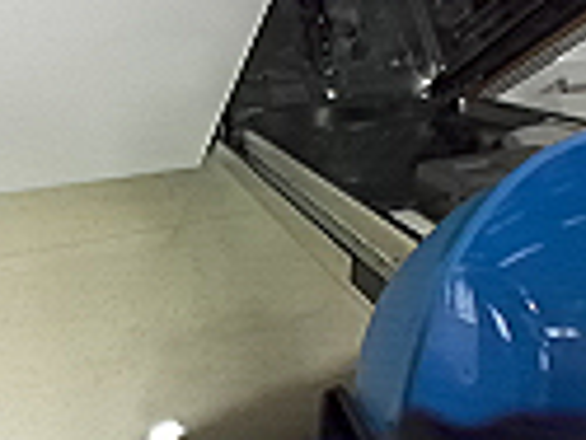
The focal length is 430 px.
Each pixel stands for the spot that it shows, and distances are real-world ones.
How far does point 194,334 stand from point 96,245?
0.277 meters

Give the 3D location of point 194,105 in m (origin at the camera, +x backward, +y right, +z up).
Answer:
(-0.623, -0.146, 0.170)

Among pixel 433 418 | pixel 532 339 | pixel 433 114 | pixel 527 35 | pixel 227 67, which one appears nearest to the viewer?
pixel 433 418

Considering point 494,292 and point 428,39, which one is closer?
point 494,292

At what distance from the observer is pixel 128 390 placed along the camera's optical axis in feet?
2.711

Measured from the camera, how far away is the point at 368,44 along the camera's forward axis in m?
0.984

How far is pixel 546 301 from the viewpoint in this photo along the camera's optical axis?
0.199 metres

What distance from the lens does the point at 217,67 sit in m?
0.544

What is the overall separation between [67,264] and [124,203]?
16.7 centimetres

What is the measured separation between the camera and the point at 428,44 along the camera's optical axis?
0.962 meters

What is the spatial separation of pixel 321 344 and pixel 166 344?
34.3 centimetres

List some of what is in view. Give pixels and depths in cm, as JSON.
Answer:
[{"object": "floor", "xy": [119, 306], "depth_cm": 85.5}, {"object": "blue bowl", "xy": [541, 292], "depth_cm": 19.8}]

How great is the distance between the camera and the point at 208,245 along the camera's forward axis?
94.3 cm

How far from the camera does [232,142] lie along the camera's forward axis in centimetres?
71.6

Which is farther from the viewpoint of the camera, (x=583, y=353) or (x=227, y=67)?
(x=227, y=67)

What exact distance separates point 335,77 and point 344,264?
2.082 feet

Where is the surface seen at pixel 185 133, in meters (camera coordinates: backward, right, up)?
(-0.701, -0.180, 0.144)

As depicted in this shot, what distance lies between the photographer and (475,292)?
194mm
